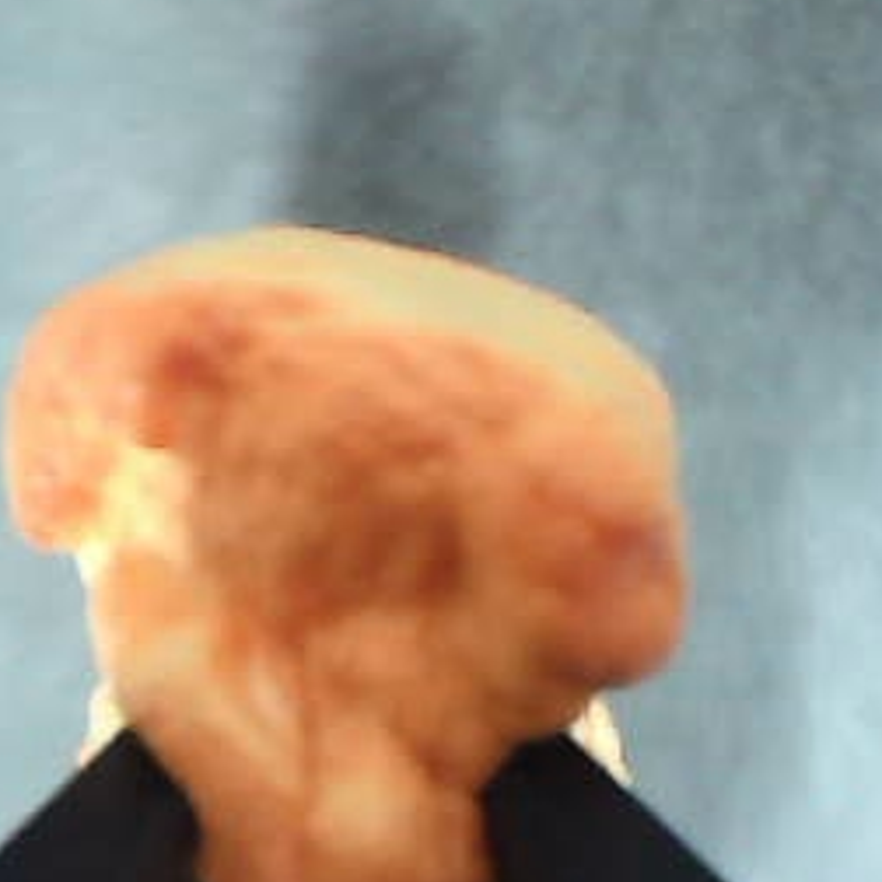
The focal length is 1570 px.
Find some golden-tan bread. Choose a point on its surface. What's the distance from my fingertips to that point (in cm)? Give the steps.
Where the fingertips would meet: at (345, 710), depth ≈ 12.3 cm
Golden-tan bread: at (355, 477), depth ≈ 9.4 cm
Ahead = object depth - fingertip depth = 9.4 - 12.3 = -2.9 cm
Right of the fingertips ≈ 0.0 cm
Down from the fingertips ≈ -2.1 cm
Distance = sqrt(ahead^2 + right^2 + down^2) = sqrt((-2.9)^2 + 0.0^2 + (-2.1)^2) = 3.6 cm
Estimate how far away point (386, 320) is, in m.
0.100
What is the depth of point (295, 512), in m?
0.095
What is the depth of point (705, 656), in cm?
15.6
